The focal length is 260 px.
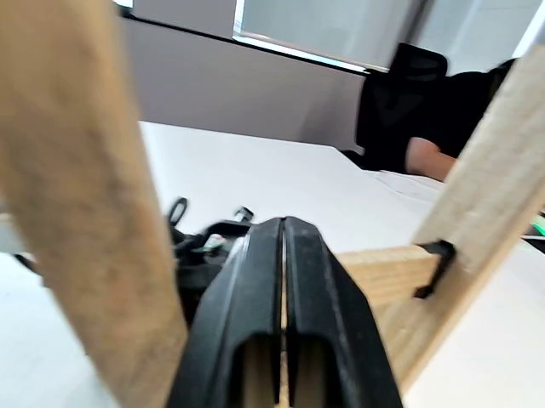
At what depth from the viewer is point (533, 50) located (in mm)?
108

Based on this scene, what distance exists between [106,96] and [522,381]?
0.369m

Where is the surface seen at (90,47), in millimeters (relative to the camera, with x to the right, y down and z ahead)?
(-42, -38, 58)

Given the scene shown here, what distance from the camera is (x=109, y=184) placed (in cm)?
7.1

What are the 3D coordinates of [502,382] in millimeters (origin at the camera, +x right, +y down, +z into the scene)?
(205, 151, 230)

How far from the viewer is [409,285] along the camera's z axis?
13.3 centimetres

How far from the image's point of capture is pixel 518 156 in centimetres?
11.6

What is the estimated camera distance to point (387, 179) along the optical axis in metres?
0.660

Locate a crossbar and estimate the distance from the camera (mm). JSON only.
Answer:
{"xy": [387, 273], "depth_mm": 120}

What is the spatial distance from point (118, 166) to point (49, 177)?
0.053ft

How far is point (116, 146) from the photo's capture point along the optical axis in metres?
0.069

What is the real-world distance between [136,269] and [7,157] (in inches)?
1.66

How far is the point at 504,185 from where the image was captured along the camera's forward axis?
4.75 inches

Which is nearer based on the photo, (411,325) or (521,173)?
(521,173)

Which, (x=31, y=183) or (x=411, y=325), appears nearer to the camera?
(x=31, y=183)

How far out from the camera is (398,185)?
0.639 meters

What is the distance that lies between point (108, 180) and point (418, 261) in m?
0.132

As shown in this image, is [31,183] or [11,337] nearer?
[31,183]
